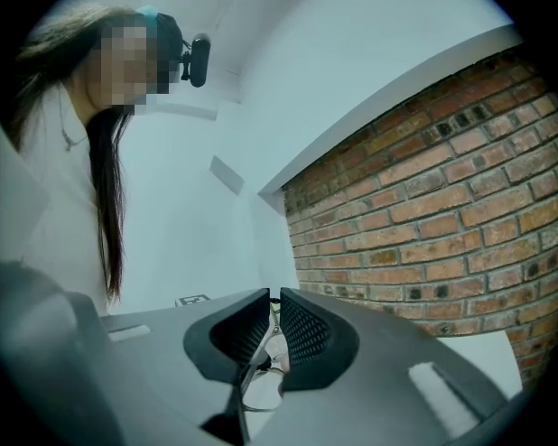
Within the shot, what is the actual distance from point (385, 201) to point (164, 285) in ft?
2.973

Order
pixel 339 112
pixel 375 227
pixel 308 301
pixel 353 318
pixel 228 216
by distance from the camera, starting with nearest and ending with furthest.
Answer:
pixel 353 318
pixel 308 301
pixel 339 112
pixel 375 227
pixel 228 216

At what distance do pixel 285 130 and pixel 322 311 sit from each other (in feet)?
1.932

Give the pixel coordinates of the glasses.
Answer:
[263, 364]

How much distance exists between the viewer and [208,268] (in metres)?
0.577

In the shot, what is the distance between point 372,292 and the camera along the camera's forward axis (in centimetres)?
37.2

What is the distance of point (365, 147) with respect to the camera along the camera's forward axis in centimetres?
39.0

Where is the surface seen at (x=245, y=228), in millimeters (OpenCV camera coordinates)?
(-175, 30, 692)

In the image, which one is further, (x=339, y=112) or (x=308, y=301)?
(x=339, y=112)

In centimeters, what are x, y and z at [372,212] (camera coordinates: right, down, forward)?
(30.1, -3.4, 38.8)

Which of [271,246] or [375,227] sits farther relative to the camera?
[271,246]

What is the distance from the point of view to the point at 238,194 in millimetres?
740

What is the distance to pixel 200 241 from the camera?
593 millimetres

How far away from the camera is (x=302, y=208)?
2.130 feet

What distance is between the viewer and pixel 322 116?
0.347 meters

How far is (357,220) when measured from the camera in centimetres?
43.2

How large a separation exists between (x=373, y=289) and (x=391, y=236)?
7.16 inches

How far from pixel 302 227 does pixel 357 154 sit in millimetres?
387
